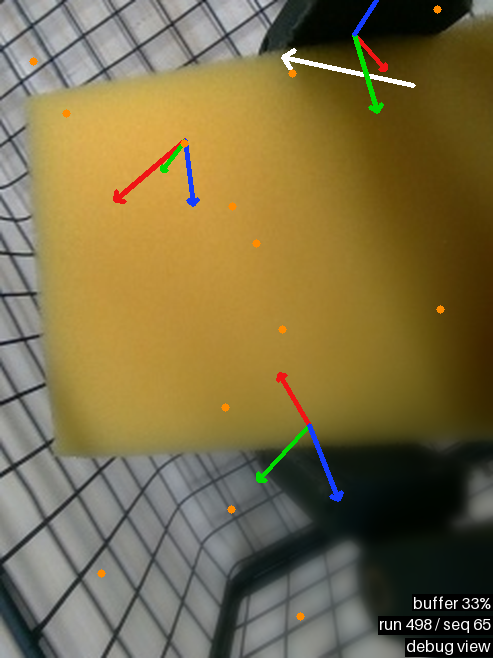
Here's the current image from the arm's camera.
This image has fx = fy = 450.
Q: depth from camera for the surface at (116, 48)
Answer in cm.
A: 13.7 cm.
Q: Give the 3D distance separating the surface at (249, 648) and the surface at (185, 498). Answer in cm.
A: 5.3 cm.
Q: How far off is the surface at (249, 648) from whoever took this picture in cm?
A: 15.2 cm.
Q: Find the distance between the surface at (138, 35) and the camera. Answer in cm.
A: 13.6 cm.
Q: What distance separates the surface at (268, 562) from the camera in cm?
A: 14.7 cm.
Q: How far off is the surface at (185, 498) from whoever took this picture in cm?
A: 14.9 cm.
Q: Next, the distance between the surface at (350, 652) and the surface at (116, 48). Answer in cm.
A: 21.0 cm.
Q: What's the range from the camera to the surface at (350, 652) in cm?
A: 15.1 cm.
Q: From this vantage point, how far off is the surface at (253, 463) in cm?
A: 14.8 cm.
